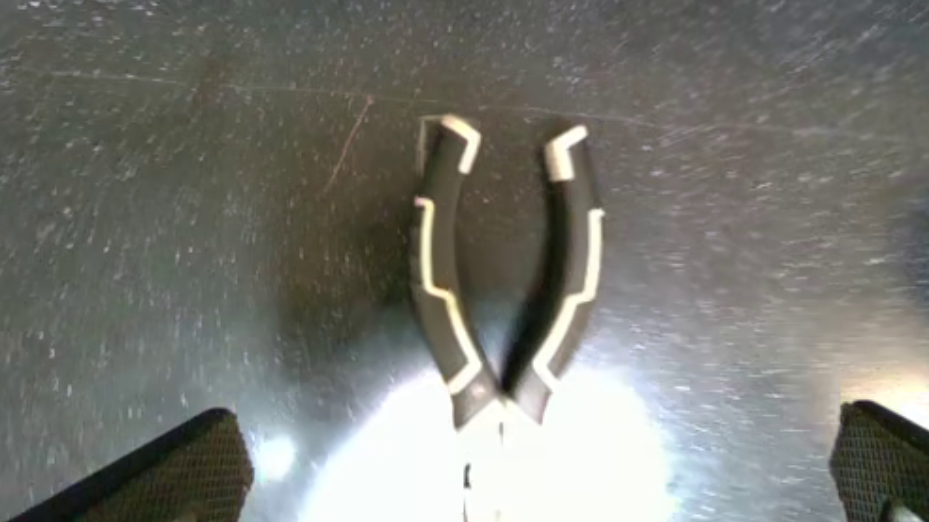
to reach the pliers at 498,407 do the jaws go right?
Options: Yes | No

No

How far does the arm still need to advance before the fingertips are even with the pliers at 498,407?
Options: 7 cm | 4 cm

7 cm

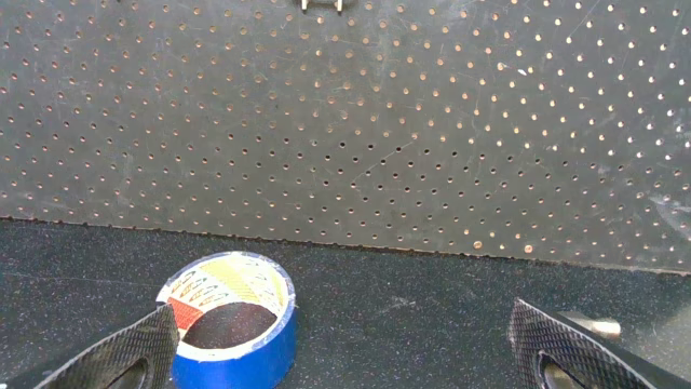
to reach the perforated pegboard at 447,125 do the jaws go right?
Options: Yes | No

Yes

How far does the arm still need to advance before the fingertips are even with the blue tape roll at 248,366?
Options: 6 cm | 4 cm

6 cm

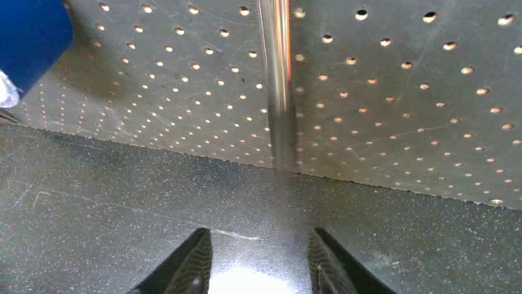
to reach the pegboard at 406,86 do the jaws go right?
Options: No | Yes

Yes

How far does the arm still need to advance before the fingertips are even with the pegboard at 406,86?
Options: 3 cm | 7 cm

7 cm

